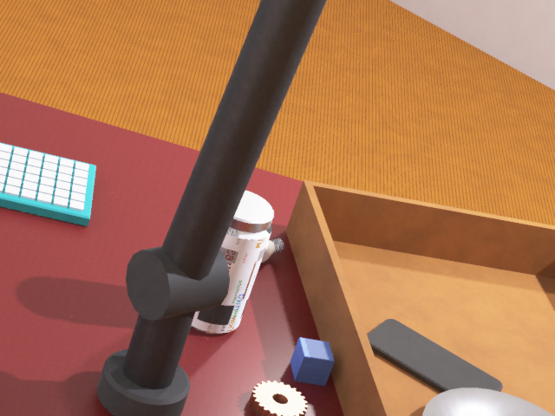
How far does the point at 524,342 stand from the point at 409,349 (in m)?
0.182

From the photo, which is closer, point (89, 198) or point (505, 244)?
point (89, 198)

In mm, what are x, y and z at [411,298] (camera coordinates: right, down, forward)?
(162, 110, 1819)

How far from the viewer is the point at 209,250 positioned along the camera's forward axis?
4.518 ft

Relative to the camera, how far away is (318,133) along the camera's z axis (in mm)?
4269

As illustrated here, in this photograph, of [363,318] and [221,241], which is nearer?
[221,241]

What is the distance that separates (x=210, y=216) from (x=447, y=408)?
410 millimetres

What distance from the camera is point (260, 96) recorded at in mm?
1284

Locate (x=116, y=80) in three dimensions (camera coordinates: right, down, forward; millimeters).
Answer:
(-447, -356, 4174)

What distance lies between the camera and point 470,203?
416.9 centimetres

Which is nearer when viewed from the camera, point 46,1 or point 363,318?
point 363,318

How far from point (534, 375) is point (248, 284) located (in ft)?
1.238

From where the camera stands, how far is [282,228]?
74.04 inches

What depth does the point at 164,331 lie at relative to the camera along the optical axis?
1.421m

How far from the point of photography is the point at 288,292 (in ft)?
5.750

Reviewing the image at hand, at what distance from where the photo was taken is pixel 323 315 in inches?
66.45

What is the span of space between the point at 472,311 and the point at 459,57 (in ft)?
11.059
